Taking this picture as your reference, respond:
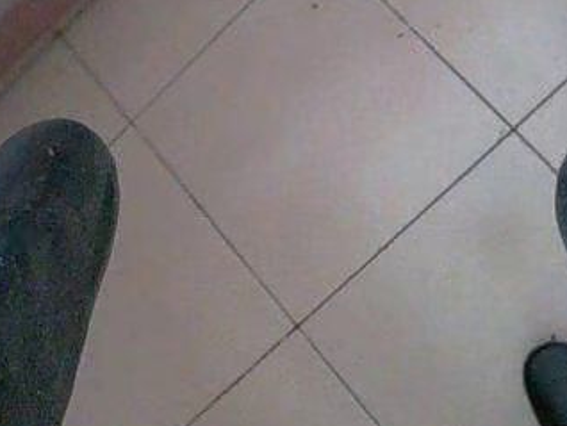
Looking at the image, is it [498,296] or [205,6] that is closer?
[498,296]

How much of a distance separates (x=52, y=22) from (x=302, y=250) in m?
0.389

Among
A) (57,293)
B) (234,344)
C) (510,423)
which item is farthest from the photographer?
(234,344)

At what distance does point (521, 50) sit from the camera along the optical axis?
699 millimetres

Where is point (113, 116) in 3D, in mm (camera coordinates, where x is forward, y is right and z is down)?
(844, -202, -115)

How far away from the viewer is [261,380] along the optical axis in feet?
2.541

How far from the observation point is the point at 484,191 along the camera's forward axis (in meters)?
0.705

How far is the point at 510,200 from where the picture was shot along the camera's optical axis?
697mm

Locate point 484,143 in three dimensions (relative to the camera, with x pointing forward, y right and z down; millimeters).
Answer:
(706, 200, -70)

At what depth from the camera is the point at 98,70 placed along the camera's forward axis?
0.852m

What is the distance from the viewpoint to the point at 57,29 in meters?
0.861

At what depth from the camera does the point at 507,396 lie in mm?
692

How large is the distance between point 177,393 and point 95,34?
16.92 inches

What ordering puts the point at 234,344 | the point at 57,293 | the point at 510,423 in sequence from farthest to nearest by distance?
1. the point at 234,344
2. the point at 510,423
3. the point at 57,293

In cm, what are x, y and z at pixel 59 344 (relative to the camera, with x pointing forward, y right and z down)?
(8.5, -2.6, 1.5)

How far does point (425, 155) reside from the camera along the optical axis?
0.724 meters

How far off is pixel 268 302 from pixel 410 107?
255mm

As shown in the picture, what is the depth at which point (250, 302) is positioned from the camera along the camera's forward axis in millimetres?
782

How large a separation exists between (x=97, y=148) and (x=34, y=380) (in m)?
0.034

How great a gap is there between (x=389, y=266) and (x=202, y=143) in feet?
0.817

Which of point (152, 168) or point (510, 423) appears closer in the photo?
point (510, 423)

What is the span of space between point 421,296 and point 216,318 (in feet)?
0.737

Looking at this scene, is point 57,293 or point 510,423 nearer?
point 57,293
